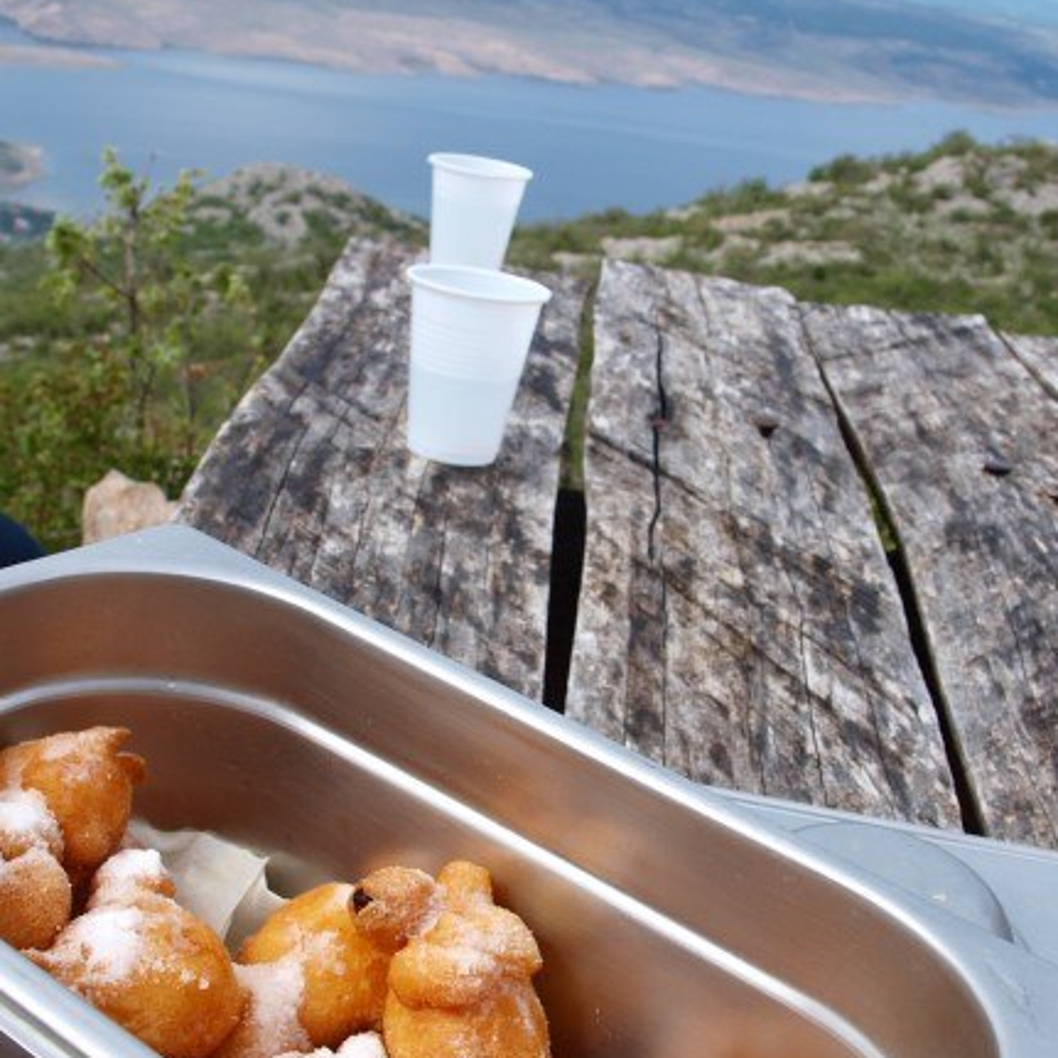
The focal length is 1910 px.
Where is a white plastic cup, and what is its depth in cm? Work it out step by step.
Pixel: (467, 357)
Opposite edges: (450, 462), (479, 268)
Apparent span = √((479 − 450)² + (462 − 268)²) = 196 px
Actual span ≈ 8.5 cm
Depth = focal length × actual span / apparent span = 1910 × 8.5 / 196 = 82.8 cm
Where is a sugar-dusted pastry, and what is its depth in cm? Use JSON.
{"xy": [467, 1007], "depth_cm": 45.7}
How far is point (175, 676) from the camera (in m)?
0.535
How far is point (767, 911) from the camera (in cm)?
46.8
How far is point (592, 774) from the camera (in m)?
0.484
